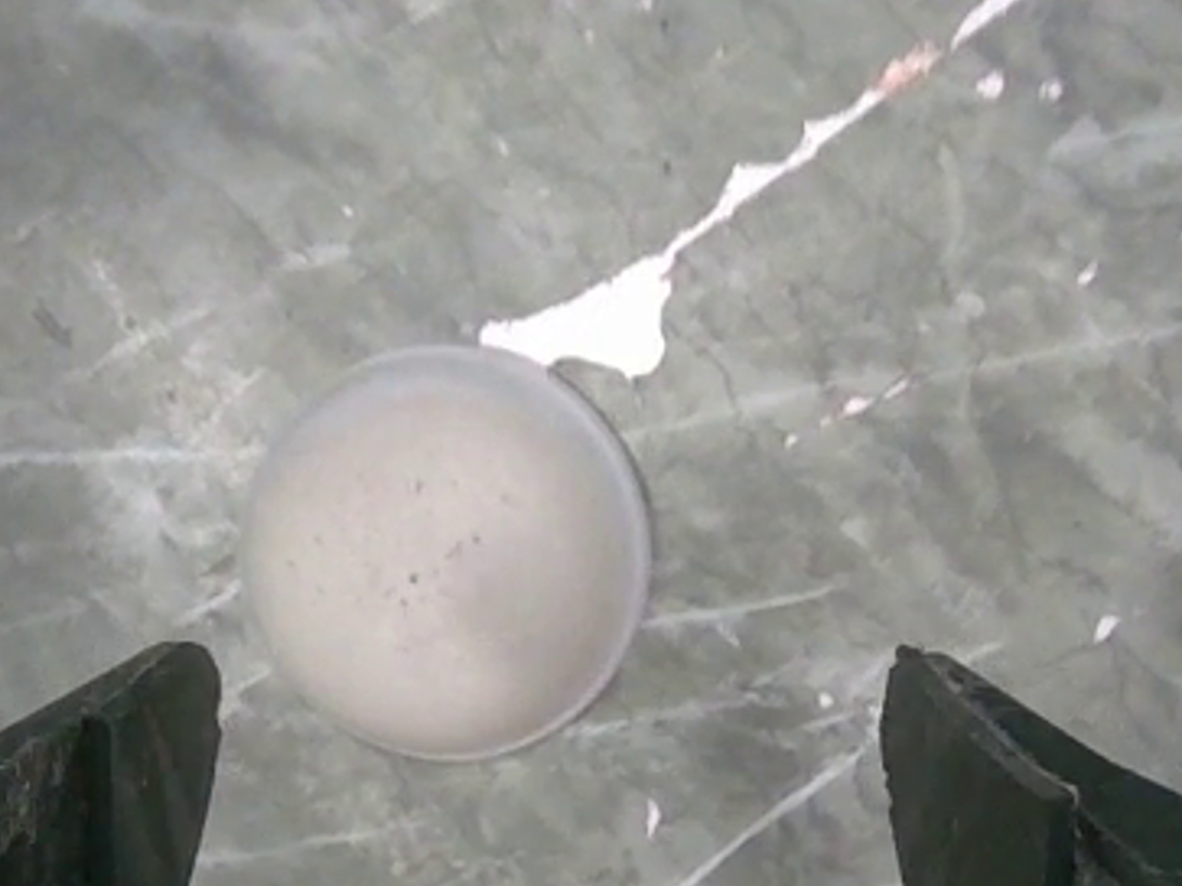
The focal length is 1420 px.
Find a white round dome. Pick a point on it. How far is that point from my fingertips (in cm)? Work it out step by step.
Where the fingertips would meet: at (547, 683), depth: about 14.9 cm
White round dome: at (447, 535), depth: about 22.2 cm
Ahead = object depth - fingertip depth = 22.2 - 14.9 = 7.3 cm
Right of the fingertips: about -1.8 cm
Down from the fingertips: about -1.4 cm
Total distance = sqrt(ahead^2 + right^2 + down^2) = sqrt(7.3^2 + (-1.8)^2 + (-1.4)^2) = 7.6 cm
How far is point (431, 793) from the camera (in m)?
0.23
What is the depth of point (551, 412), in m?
0.22
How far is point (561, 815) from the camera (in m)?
0.22
